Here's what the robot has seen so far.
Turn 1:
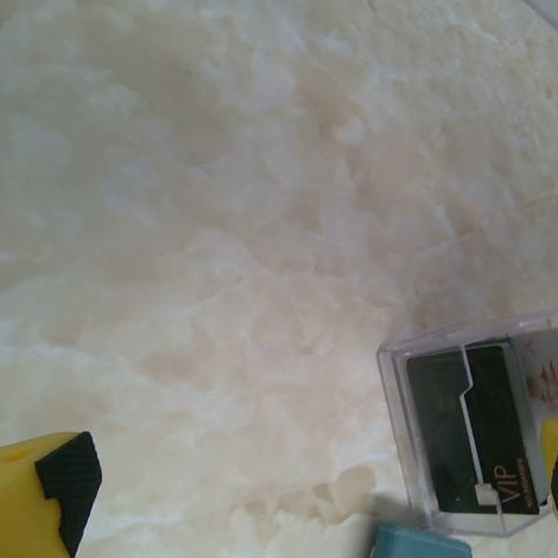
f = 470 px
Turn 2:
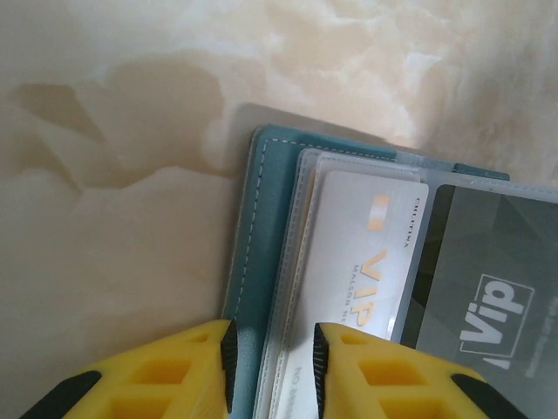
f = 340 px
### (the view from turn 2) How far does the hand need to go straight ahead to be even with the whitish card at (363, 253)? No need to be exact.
Roughly 20 millimetres.

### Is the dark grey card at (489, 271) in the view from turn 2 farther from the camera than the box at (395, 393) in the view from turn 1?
No.

